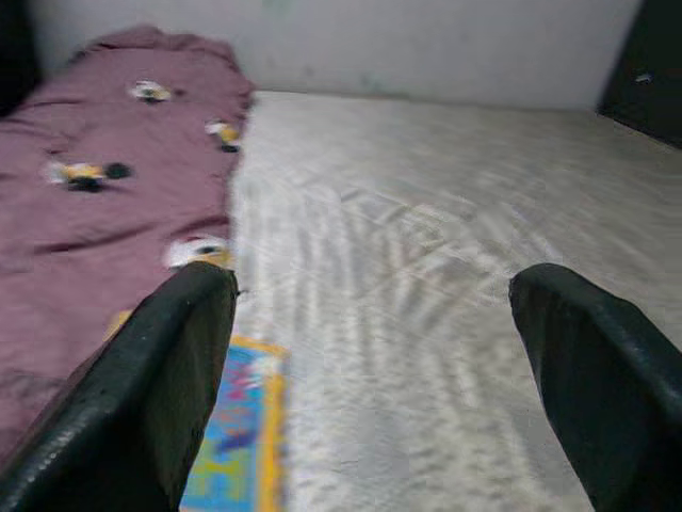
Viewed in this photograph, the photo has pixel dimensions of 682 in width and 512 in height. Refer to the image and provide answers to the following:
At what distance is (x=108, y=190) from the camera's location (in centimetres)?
66.2

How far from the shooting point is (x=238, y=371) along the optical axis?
40.1cm

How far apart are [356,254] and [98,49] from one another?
1.002m

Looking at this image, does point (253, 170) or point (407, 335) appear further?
point (253, 170)

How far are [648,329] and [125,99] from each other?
3.696 ft

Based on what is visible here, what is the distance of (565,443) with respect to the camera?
82 millimetres

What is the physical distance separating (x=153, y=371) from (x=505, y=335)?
1.625 feet

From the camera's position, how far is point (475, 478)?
35.3 cm

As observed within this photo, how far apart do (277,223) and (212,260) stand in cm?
15.4

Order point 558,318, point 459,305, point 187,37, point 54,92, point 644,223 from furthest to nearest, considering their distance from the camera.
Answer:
1. point 187,37
2. point 54,92
3. point 644,223
4. point 459,305
5. point 558,318

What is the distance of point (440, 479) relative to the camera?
349 mm

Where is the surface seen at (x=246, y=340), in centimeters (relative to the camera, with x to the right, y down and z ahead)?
(-9.5, 9.0, 43.6)

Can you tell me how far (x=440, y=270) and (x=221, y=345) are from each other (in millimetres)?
533

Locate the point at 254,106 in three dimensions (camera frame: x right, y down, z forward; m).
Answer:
(-0.235, -0.390, 1.171)

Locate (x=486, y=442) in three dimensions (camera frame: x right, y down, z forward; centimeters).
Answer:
(12.8, 16.8, 38.2)

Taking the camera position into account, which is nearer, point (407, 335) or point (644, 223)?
point (407, 335)

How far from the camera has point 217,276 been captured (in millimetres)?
89

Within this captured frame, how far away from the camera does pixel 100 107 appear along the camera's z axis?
93.9 centimetres

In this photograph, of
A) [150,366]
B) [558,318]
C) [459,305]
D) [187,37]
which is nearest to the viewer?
[150,366]

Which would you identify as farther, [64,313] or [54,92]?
[54,92]

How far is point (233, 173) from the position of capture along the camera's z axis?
0.802m

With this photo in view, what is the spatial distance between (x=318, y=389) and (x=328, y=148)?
646 mm

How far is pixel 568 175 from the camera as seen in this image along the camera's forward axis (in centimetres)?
96.9
